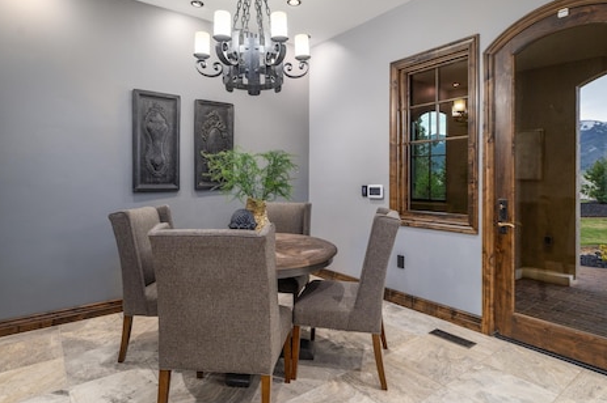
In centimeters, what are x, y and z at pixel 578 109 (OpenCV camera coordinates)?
(189, -64, 242)

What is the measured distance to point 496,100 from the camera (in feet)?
9.15

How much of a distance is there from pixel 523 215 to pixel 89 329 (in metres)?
3.60

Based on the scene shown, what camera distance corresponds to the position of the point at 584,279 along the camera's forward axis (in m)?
2.49

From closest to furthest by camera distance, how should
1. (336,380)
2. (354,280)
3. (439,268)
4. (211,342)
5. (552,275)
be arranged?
1. (211,342)
2. (336,380)
3. (552,275)
4. (439,268)
5. (354,280)

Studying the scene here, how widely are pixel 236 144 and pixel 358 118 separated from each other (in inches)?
55.7

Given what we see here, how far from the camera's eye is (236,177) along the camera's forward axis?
7.50ft

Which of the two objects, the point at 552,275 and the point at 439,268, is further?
the point at 439,268

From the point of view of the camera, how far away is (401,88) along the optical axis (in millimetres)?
3550

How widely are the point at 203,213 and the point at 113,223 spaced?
1.61 m

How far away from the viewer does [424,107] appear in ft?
11.1

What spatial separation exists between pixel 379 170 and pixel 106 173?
267 cm

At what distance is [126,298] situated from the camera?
232 cm

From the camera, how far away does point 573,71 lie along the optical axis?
2.45 meters

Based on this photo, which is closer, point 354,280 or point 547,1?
point 547,1

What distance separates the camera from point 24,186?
9.44 feet

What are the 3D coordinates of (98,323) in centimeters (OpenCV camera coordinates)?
(-176, 105, 309)

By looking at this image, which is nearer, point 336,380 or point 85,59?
point 336,380

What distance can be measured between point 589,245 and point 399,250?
5.00 feet

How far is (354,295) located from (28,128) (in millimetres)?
2891

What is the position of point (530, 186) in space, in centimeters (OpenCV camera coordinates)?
(172, -12, 270)

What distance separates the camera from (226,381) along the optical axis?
2.19 metres

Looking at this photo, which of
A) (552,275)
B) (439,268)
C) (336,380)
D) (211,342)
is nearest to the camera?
(211,342)
